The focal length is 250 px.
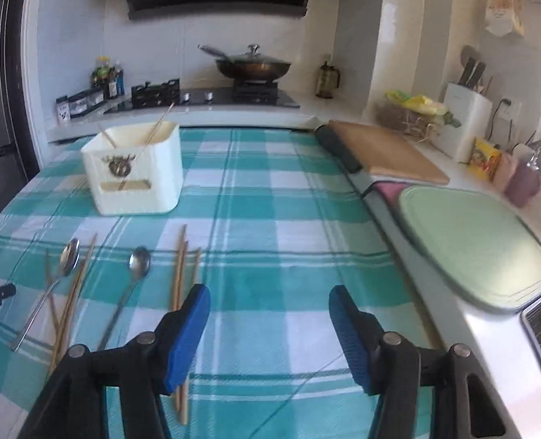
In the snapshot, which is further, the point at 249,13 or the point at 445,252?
the point at 249,13

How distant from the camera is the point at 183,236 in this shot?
355 millimetres

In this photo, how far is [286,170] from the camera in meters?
0.553

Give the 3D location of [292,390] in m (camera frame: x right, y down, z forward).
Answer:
(0.021, 0.163, 0.199)

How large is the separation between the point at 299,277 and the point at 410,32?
3.228 ft

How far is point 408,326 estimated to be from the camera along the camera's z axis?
0.842 feet

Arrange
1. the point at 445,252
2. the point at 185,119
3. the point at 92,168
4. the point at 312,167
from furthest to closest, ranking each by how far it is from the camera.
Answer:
the point at 185,119, the point at 312,167, the point at 92,168, the point at 445,252

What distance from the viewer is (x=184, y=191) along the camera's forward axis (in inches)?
17.95

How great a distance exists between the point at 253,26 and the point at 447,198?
1193 mm

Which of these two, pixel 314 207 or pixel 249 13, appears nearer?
pixel 314 207

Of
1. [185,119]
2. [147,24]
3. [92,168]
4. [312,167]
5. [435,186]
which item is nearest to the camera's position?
[92,168]

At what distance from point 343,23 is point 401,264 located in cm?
119.3

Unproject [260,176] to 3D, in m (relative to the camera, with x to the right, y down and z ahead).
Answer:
(-0.021, -0.089, 0.521)

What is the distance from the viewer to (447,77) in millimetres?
603

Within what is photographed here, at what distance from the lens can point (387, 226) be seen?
364 mm

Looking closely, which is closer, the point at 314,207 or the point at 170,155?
the point at 170,155

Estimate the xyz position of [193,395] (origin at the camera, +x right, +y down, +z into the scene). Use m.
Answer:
(-0.072, 0.164, 0.185)

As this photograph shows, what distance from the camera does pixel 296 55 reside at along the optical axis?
111.1cm

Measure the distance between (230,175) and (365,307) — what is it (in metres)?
0.371

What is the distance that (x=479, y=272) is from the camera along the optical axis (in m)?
0.236

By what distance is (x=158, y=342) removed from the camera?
7.1 centimetres

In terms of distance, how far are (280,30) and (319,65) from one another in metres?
0.284

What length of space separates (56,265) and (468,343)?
54.8cm
